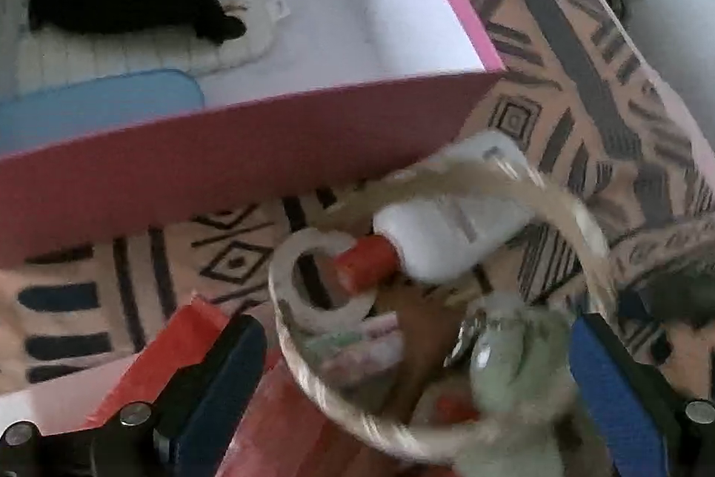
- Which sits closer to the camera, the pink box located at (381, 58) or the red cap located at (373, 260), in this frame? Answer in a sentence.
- Between the pink box located at (381, 58) and the red cap located at (373, 260), the one that comes first in depth is the red cap.
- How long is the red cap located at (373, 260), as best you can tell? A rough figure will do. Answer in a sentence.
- The actual length of the red cap located at (373, 260) is close to 3 centimetres.
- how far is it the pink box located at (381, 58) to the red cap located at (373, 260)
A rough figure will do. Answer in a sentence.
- A string stretched from the pink box located at (381, 58) to the red cap located at (373, 260) would measure 15 centimetres.
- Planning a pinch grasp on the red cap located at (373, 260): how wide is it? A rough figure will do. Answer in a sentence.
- The width of the red cap located at (373, 260) is 2 centimetres.
